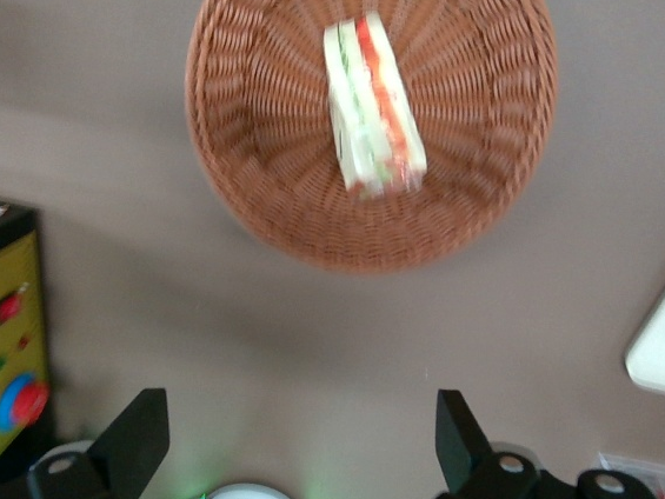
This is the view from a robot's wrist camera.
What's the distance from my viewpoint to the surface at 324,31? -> 38.3 cm
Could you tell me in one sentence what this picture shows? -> A robot's black gripper fingers are at the bottom of the view, above a pale grey surface with a wrapped sandwich in a round woven basket, a yellow box with coloured buttons at the left and a white object at the right edge.
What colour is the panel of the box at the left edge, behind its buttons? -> Yellow
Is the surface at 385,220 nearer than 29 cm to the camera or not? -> no
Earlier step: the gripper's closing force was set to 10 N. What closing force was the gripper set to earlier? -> 10 N
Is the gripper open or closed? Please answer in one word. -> Open
